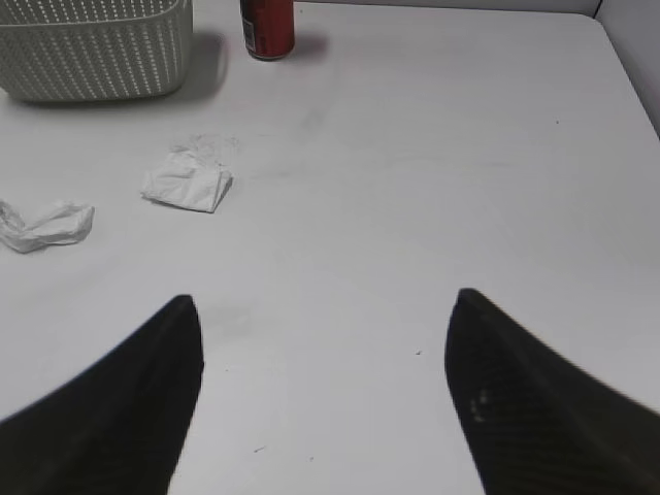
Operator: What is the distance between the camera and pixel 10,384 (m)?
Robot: 0.323 meters
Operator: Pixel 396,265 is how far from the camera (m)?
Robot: 0.383 meters
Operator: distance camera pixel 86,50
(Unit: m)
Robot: 0.440 meters
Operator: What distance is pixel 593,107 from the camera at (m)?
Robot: 0.502 meters
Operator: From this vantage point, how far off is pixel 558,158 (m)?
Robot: 0.457 meters
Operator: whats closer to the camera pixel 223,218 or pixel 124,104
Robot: Pixel 223,218
